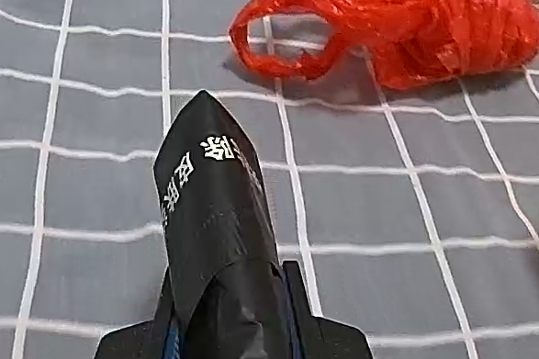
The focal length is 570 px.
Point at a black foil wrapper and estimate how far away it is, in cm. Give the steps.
Location: (211, 185)
Edge pixels: (172, 301), (282, 286)
Apparent size = sqrt((282 - 172)**2 + (301 - 286)**2) = 111 px
Actual size ~ 1.9 cm
Depth = focal length * actual size / apparent size = 570 * 1.9 / 111 = 9.8 cm
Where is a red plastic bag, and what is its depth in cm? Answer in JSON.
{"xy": [430, 15], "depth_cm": 22.0}
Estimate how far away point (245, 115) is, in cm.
23.5
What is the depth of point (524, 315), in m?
0.18
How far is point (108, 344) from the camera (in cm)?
9.1
